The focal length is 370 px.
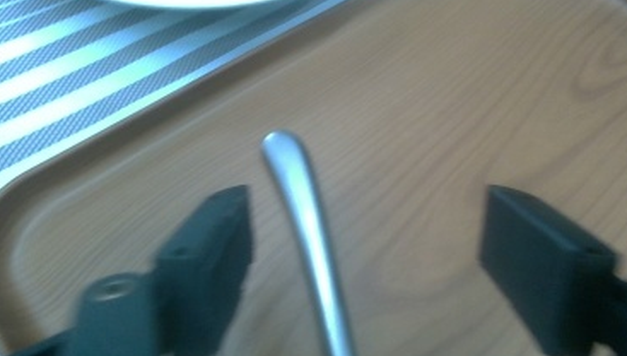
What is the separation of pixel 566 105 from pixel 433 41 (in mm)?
82

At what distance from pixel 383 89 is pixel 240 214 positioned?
12.6cm

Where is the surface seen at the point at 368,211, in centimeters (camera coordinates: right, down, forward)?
(2.4, 1.4, 15.9)

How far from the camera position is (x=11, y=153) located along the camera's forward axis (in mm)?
161

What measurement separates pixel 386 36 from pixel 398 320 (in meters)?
0.151

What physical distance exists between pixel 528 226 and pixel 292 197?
9.8cm

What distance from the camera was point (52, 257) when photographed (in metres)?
0.139

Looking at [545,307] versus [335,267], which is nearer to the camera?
[545,307]

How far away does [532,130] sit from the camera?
0.188 meters

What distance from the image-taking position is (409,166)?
0.560 feet

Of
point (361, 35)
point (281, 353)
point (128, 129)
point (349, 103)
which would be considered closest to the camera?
point (281, 353)

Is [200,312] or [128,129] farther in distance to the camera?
[128,129]

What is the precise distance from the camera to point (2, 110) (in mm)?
170

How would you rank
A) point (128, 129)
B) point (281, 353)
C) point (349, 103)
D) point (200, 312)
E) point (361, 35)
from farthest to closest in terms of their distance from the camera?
point (361, 35), point (349, 103), point (128, 129), point (281, 353), point (200, 312)

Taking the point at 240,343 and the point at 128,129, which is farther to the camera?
the point at 128,129

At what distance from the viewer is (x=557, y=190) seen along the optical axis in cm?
17.2

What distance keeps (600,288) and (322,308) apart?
0.094m

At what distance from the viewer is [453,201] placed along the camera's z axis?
0.165 meters

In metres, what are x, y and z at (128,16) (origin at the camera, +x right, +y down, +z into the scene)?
(-0.098, -0.086, 0.203)

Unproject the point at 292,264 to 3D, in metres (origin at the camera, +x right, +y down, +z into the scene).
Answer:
(-0.008, 0.034, 0.146)

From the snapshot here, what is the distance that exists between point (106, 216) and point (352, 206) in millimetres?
98

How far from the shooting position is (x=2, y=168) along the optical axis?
0.516 feet

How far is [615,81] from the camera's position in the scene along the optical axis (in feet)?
0.695
